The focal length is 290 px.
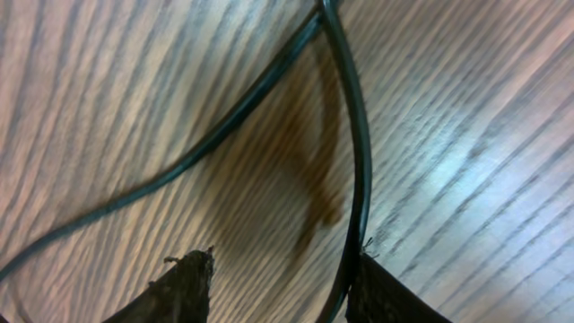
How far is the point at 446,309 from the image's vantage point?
12.2cm

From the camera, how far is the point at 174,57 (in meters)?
0.092

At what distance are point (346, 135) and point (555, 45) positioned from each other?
0.064 m

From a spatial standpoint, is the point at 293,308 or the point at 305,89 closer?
the point at 305,89

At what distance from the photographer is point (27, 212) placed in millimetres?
118

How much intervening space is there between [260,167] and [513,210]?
9.2 centimetres

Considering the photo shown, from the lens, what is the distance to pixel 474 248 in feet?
0.362

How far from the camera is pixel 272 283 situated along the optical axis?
0.405 feet

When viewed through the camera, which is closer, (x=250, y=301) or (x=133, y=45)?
(x=133, y=45)

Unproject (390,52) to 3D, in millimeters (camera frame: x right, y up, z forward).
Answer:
(32, 32, 87)

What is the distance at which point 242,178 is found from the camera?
106mm

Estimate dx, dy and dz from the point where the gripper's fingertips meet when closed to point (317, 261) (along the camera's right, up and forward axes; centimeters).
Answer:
(1.4, -0.6, 2.3)

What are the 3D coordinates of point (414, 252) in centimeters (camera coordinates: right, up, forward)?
(5.1, -3.6, 11.3)

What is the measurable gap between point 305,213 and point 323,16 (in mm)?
67

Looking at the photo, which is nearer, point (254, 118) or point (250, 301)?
point (254, 118)

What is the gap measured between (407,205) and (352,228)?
0.84 inches

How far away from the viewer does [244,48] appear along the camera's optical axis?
0.293 feet

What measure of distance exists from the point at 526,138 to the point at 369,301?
0.242ft

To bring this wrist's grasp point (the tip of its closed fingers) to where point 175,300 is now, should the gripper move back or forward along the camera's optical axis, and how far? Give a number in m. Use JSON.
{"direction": "back", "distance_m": 0.033}

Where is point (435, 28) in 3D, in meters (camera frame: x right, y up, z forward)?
(0.044, 0.038, 0.084)

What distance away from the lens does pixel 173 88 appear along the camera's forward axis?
0.095 metres

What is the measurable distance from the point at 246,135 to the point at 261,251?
0.049 m

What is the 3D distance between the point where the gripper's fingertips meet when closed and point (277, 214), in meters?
0.021

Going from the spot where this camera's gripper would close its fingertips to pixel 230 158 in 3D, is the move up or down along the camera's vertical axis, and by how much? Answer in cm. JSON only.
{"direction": "up", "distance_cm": 3.5}

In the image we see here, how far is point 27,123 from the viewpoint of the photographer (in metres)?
0.104
